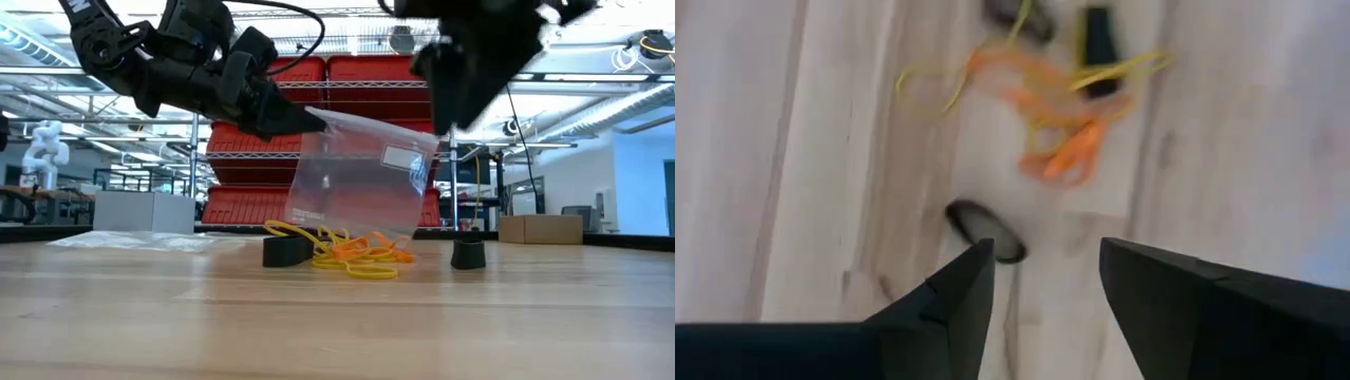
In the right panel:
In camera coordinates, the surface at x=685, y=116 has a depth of 20.1 cm.
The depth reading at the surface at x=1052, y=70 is 22.1 cm.
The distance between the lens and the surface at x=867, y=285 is 21.4 cm.
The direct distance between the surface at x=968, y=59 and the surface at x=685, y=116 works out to 16.9 cm.
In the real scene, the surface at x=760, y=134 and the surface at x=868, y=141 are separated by 6.4 cm, point to point.
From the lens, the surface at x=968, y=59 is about 21.6 cm away.
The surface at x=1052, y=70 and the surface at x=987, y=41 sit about 4.6 cm from each other.
